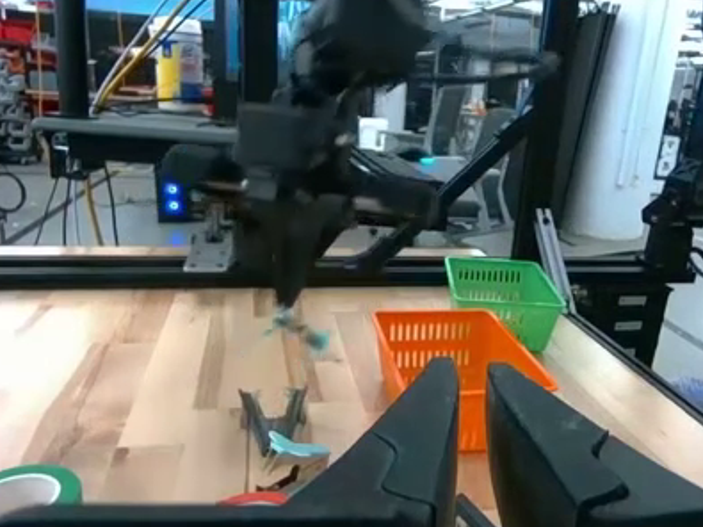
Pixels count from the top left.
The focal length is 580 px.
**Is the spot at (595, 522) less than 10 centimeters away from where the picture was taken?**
yes

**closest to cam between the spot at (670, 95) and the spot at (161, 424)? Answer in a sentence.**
Checking the spot at (670, 95) against the spot at (161, 424), the one with less depth is the spot at (161, 424).

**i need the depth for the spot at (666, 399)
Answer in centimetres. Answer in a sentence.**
The distance from the camera to the spot at (666, 399) is 48.7 centimeters.

